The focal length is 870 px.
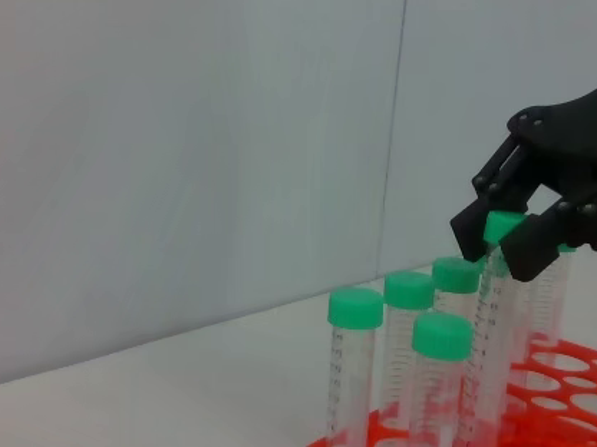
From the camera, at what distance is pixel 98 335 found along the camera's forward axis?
1.777 feet

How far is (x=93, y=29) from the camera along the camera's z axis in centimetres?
48.4

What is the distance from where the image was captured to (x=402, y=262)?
75.6 centimetres

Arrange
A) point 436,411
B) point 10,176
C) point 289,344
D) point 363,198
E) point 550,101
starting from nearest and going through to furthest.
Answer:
point 436,411
point 10,176
point 289,344
point 363,198
point 550,101

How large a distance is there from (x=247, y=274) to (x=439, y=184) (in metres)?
0.225

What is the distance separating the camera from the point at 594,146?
0.347m

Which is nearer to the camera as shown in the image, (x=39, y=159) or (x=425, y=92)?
(x=39, y=159)

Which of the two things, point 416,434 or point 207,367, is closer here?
point 416,434

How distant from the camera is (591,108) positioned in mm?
362

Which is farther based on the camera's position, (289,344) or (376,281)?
(376,281)

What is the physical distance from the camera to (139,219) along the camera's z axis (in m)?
0.541

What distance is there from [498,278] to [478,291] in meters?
0.020

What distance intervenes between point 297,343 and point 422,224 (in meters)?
0.220

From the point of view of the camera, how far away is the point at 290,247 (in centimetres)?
64.8

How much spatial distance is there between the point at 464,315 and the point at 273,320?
261mm

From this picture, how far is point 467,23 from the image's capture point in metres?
0.730

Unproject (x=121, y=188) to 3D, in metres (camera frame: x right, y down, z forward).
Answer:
(-0.107, -0.021, 0.525)

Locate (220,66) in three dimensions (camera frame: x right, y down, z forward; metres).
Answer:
(-0.050, -0.100, 0.554)

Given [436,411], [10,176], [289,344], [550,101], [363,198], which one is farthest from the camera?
[550,101]

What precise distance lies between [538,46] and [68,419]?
1.849ft

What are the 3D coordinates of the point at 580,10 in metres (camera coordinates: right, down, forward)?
(0.272, -0.207, 0.856)

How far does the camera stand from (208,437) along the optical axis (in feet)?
1.495

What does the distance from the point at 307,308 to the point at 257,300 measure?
1.67 inches
